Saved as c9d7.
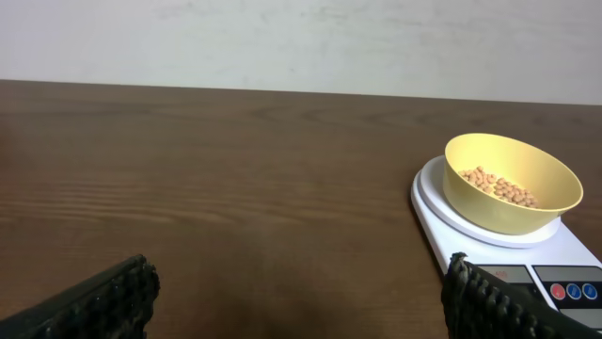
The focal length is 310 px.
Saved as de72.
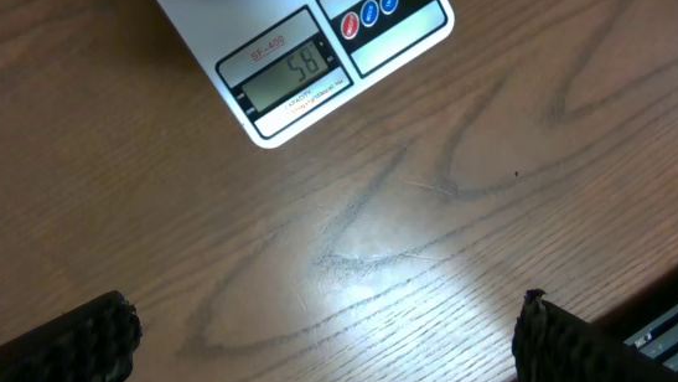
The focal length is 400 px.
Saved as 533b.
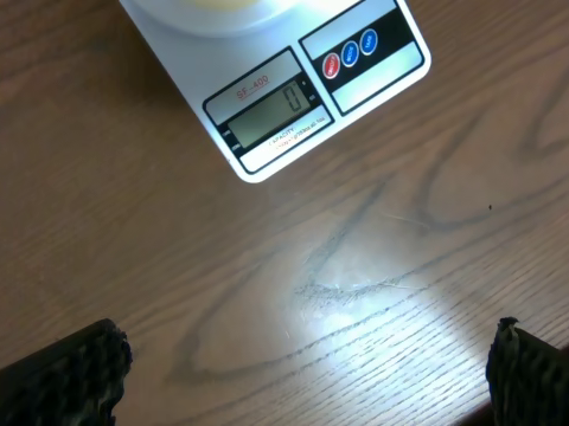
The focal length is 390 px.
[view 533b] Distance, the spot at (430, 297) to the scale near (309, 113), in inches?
6.4
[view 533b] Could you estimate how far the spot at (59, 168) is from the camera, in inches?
10.6
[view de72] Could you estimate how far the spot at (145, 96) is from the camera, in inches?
10.1
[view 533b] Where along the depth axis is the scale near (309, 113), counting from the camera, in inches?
9.9
